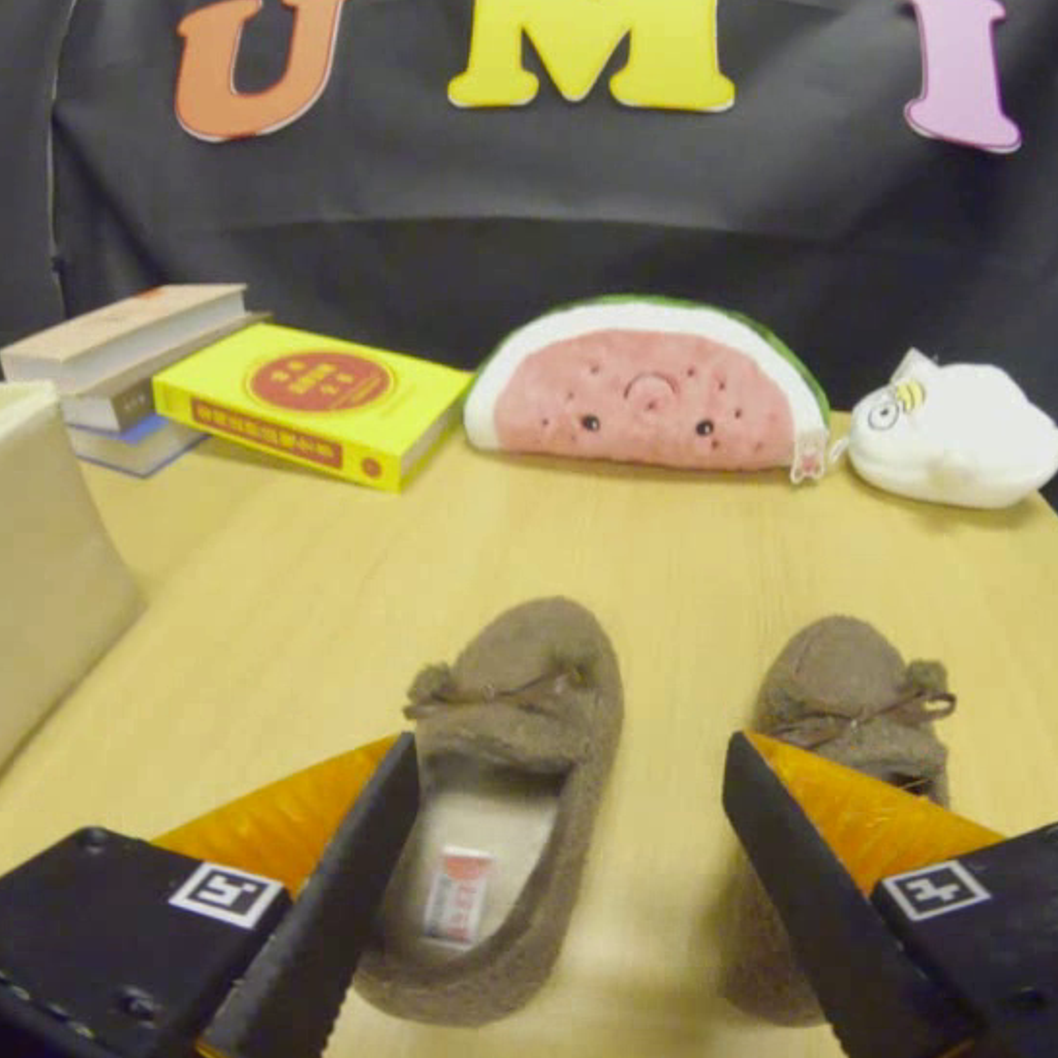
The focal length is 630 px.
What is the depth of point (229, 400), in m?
0.480
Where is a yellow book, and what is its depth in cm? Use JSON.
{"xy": [316, 400], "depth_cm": 51.1}
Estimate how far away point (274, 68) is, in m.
0.625
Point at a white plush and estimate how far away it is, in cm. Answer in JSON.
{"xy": [954, 442], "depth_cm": 44.1}
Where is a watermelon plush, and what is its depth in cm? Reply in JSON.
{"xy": [644, 380], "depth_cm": 47.9}
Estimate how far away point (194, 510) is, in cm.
43.6
